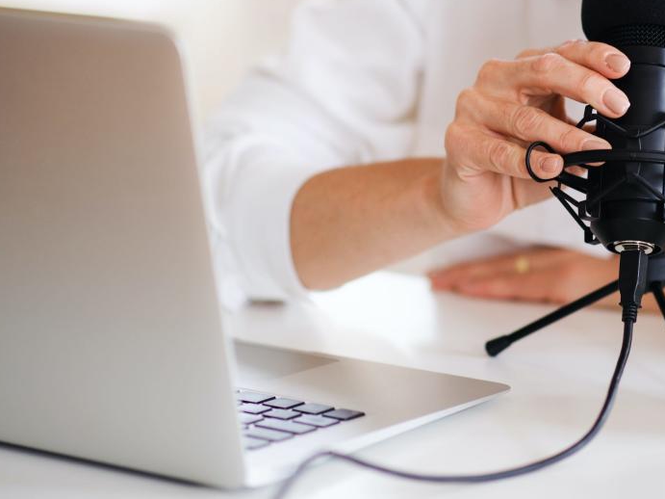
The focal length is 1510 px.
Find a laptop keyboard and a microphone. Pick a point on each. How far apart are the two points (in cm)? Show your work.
Laptop keyboard: at (284, 418), depth ≈ 71.5 cm
Microphone: at (657, 121), depth ≈ 73.8 cm
Difference across the image ≈ 22.9 cm
Depth difference = 73.8 - 71.5 = 2.3 cm
Distance = √(difference across the image² + depth difference²) = √(22.9² + 2.3²) = 23.0 cm
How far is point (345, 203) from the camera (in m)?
1.039
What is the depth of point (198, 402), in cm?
64.1
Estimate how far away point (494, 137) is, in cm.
84.9
